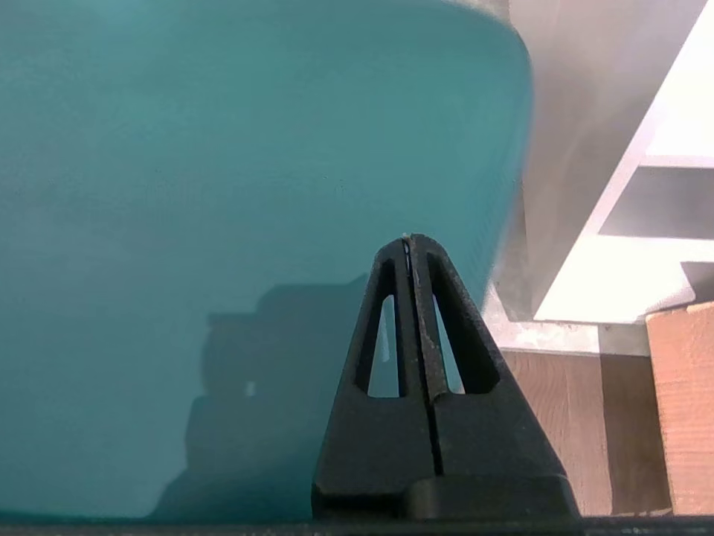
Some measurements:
### Depth of the spot at pixel (78, 344) from the viewer? Roughly is fine.
19 cm

### Tell me how far into the scene the spot at pixel (675, 53) sits, measured from the camera. Roughly is fine.
32 cm

### hey which is further back, the spot at pixel (66, 65) or the spot at pixel (184, 218)
the spot at pixel (66, 65)

### what is distance of the spot at pixel (213, 246) to the camera
Roughly is fine.
21 cm

### Estimate depth: the spot at pixel (502, 175). Roughly is fine.
21 cm

### How much distance separates the camera from the spot at pixel (88, 116)? Roughly is fine.
25 cm

### What distance separates the spot at pixel (66, 65) from the spot at pixel (78, 344)? Roughly is fine.
17 cm

